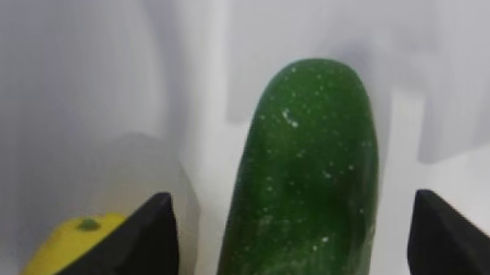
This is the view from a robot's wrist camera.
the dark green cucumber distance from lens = 0.120 metres
